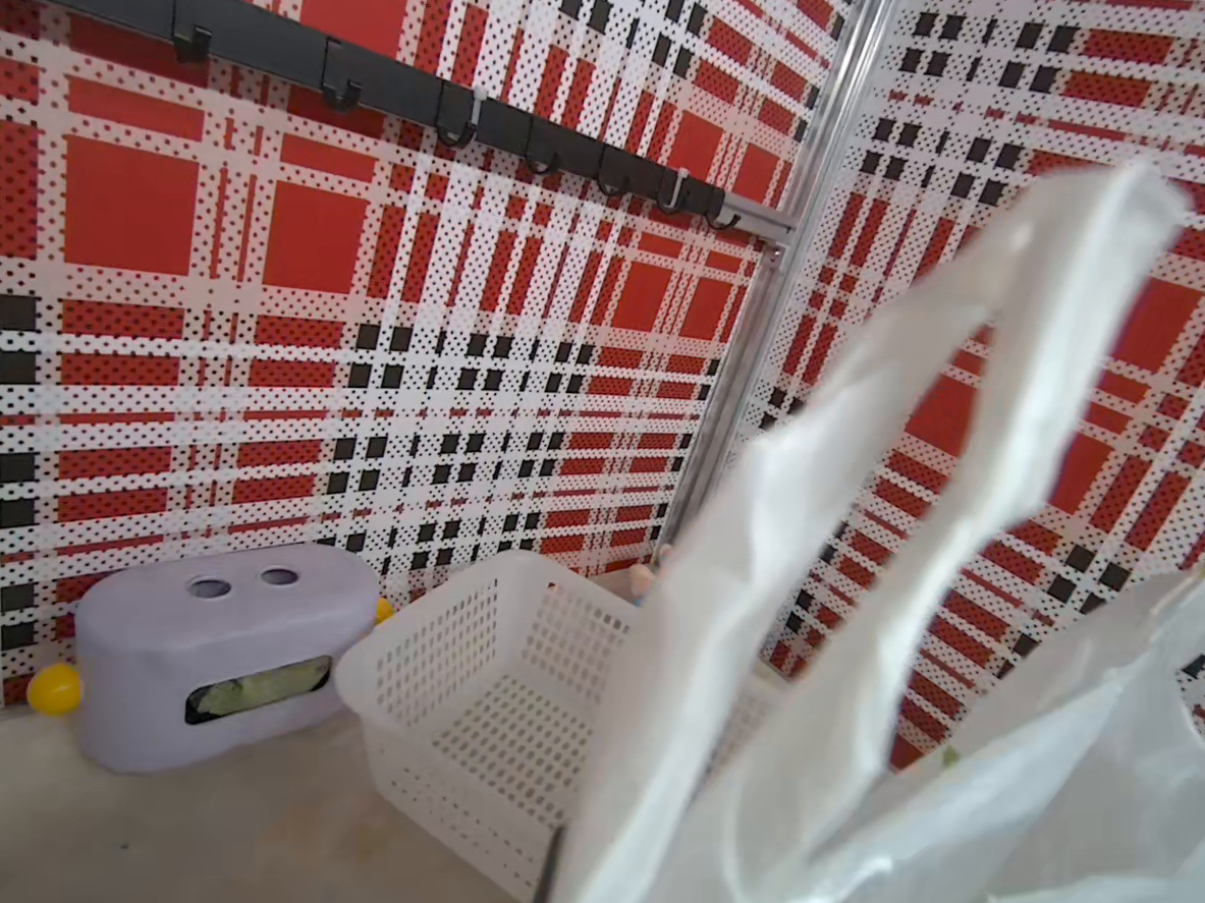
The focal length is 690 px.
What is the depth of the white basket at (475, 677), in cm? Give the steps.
True size ≈ 24.8 cm
Edge pixels: (416, 822), (532, 553)
Apparent size = √((532 - 416)² + (822 - 553)²) = 293 px
Distance from the camera = focal length × true size / apparent size = 690 × 24.8 / 293 = 58.4 cm
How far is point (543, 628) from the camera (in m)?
0.676
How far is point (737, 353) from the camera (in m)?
0.905
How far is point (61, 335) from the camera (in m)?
0.433
